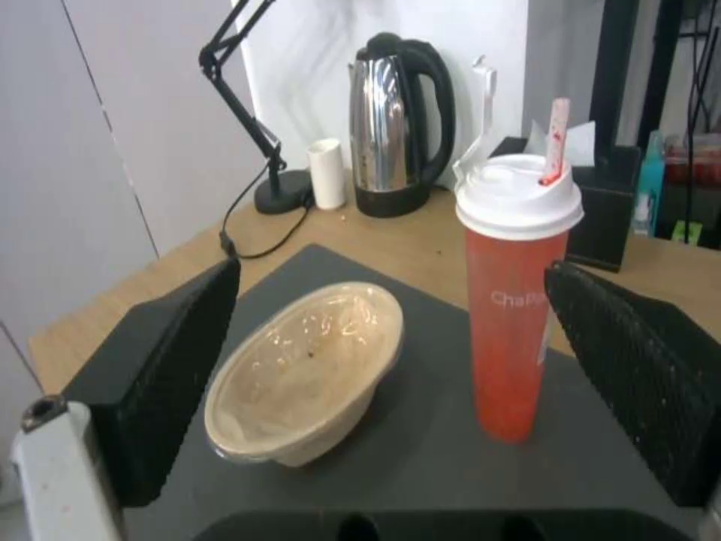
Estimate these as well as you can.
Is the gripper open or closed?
The gripper is open.
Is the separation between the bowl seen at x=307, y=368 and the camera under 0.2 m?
No
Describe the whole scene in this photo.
A gripper's two black fingers reach over a dark grey mat on a wooden table, where a beige oval bowl and a tall cup of red drink with a white lid and a straw are in view. Behind them are a black desk lamp, a small white cup-like object and a silver and black electric kettle. Pale panels stand at the left, with a black box and a teal bottle at the right.
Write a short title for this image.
Bowl and red drink on a table
